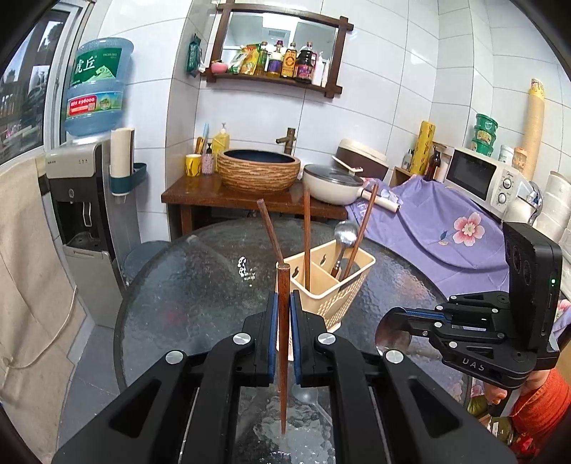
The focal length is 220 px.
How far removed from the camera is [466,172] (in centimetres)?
79.2

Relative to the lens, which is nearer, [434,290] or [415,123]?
[434,290]

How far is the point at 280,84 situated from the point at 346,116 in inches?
16.91

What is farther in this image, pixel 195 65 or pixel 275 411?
pixel 195 65

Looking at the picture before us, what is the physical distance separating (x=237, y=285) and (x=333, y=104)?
3.756 feet

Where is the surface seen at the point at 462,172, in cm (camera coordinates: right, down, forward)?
(92.4, -35.1, 82.1)

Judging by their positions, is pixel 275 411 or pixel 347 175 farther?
pixel 347 175

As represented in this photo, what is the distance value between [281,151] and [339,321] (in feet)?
3.477

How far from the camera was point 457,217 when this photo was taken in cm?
77.1

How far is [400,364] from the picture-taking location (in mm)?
57

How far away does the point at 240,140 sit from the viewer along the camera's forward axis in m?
1.131

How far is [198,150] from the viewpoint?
106.5 cm

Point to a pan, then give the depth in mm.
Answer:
[334,184], 856 mm

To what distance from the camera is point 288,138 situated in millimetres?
1067

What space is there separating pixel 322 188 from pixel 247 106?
25.85 inches

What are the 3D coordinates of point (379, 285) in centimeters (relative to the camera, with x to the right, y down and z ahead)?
(23.8, 11.5, 51.1)

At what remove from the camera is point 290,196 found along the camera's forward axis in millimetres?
949

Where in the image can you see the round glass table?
(200,286)

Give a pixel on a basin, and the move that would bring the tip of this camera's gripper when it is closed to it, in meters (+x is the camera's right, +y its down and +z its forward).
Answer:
(259, 171), offset (-0.101, -0.300, 0.687)

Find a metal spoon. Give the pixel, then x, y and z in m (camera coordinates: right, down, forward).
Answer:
[344, 237], at (0.094, -0.004, 0.337)

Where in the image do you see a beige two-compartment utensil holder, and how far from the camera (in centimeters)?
(334, 291), 24.5 centimeters

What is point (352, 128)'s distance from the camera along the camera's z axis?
1.153 m

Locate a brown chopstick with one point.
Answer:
[283,343]
